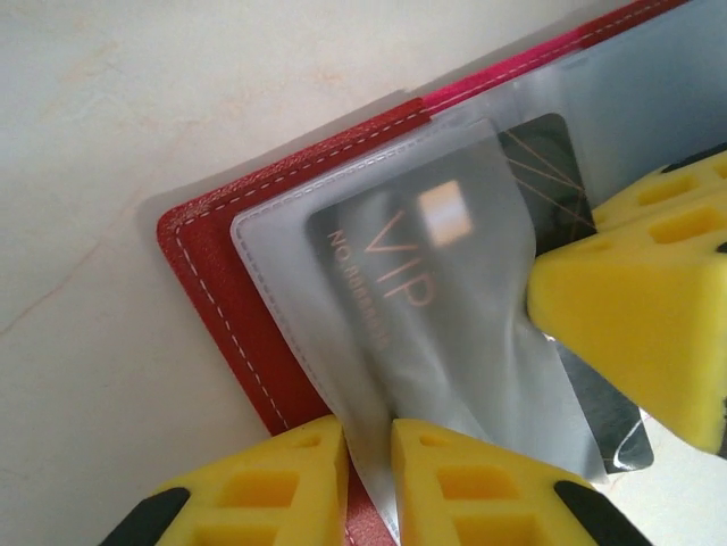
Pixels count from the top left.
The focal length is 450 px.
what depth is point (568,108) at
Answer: That's 4.0 inches.
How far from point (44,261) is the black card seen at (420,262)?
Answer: About 2.6 inches, straight-line.
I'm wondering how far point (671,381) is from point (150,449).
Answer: It's about 3.6 inches.
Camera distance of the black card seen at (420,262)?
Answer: Close to 3.5 inches.
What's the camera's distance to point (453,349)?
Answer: Around 3.7 inches.
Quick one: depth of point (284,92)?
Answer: 3.3 inches, roughly.
